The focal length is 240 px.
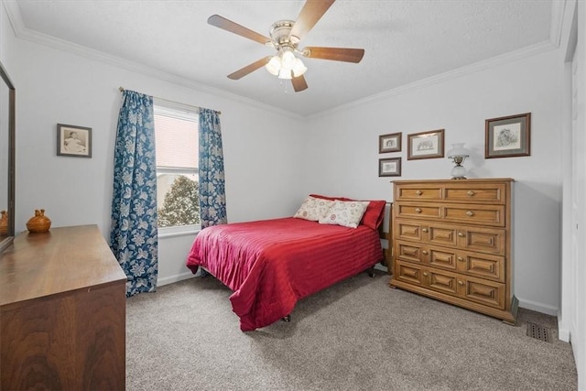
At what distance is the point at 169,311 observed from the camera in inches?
89.7

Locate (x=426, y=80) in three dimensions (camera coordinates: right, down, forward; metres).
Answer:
(1.63, -1.41, 2.98)

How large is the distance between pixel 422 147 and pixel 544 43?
4.37 ft

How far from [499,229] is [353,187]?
6.35 feet

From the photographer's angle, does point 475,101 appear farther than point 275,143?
No

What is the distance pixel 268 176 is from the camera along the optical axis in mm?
4016

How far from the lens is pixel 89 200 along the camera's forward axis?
2.46m

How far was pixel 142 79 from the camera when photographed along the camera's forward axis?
2.76 m

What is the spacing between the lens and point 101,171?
2529 mm

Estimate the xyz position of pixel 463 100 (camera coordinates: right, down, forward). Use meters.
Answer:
(1.92, -1.07, 2.75)

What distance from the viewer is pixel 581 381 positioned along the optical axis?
1194 mm

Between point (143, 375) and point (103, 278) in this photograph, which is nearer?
point (103, 278)

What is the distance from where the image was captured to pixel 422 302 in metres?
2.44

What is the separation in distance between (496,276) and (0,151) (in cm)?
375

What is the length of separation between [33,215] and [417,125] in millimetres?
4181

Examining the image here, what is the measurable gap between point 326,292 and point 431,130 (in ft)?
7.59

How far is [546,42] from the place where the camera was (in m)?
2.21

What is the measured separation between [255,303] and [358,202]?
195 centimetres

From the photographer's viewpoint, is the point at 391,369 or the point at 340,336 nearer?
the point at 391,369

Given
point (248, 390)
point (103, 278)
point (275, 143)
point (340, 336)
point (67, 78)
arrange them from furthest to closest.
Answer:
point (275, 143) → point (67, 78) → point (340, 336) → point (248, 390) → point (103, 278)

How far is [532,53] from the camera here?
2.32 metres

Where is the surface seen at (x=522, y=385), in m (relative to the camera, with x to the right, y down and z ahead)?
(1.34, 1.11, 1.43)

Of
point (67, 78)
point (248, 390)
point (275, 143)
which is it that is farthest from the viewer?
point (275, 143)
